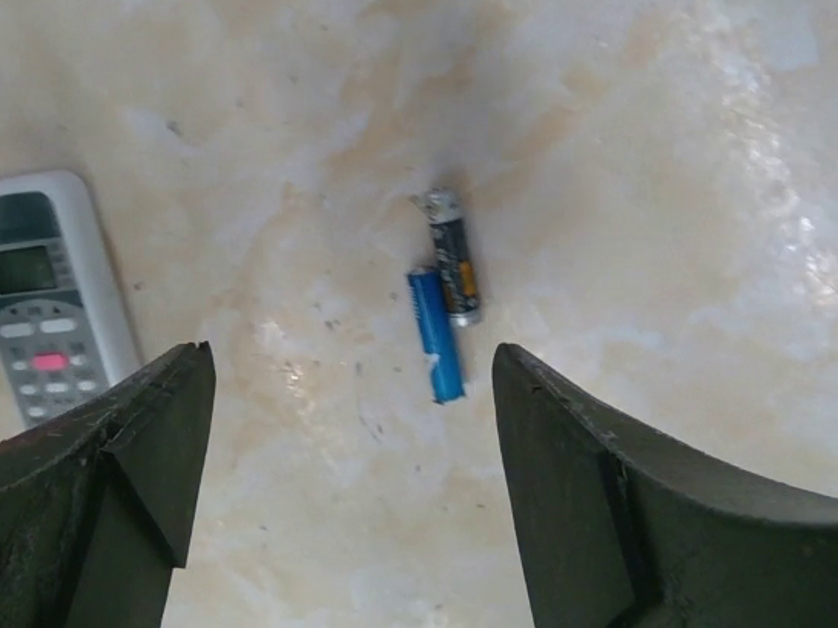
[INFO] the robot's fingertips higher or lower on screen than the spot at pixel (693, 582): higher
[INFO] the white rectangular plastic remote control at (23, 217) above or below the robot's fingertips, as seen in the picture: above
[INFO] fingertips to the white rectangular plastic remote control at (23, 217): 14.0 cm
